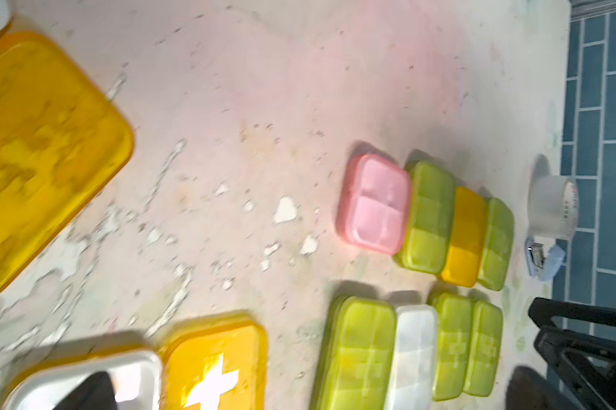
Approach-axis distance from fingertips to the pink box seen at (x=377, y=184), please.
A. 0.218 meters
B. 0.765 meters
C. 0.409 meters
A
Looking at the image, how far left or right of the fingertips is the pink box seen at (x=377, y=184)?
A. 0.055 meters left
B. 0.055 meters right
B
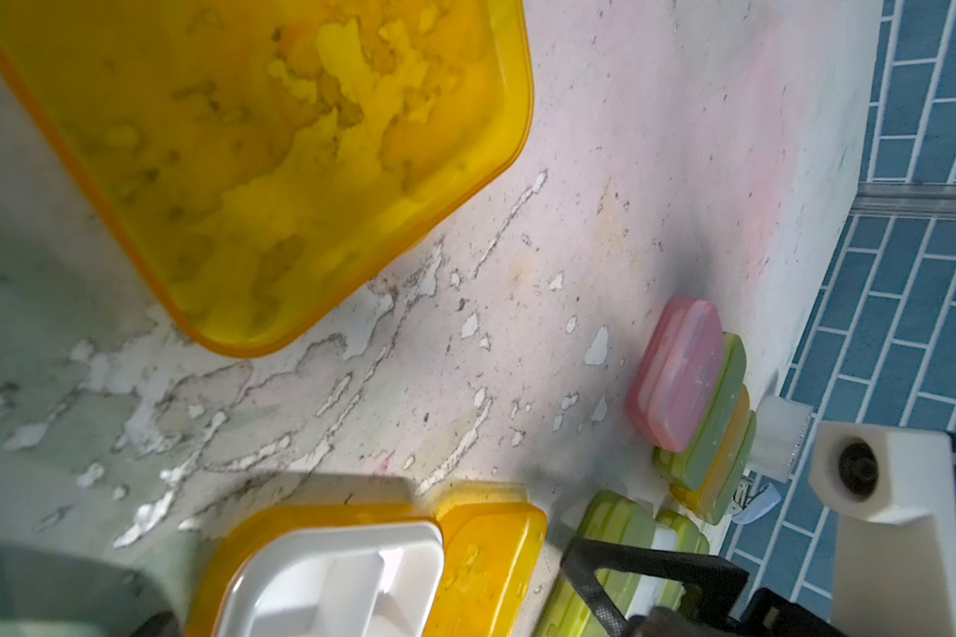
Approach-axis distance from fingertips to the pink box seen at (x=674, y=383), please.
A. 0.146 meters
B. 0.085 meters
A
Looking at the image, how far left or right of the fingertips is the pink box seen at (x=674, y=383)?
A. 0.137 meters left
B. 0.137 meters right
B
